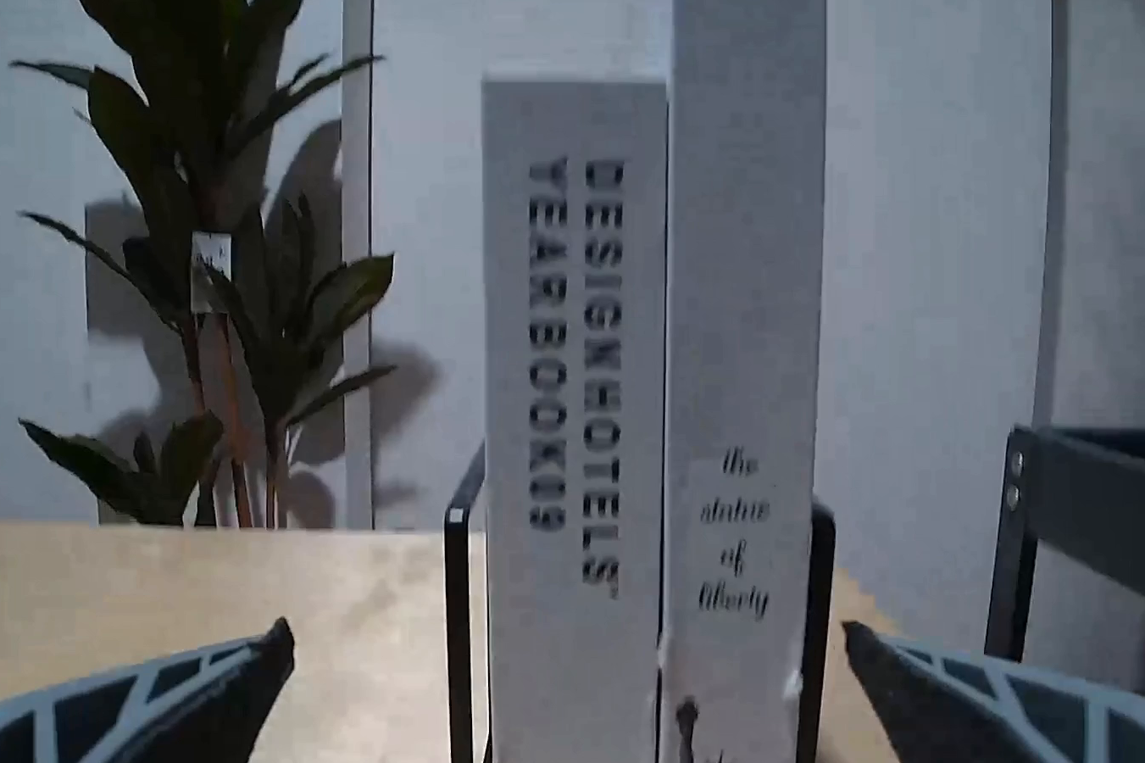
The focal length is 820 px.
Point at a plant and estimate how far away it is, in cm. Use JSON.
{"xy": [186, 135], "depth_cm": 121.4}
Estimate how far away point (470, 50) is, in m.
1.593
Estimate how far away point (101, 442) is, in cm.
142.2
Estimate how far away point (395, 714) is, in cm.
38.6
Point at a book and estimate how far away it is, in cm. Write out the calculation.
Location: (570, 147)
Edges: (486, 474), (662, 474)
Span in the image = 662 - 486 = 176 px
Real span: about 4.5 cm
Distance = focal length * real span / span in the image = 820 * 4.5 / 176 = 21.0 cm
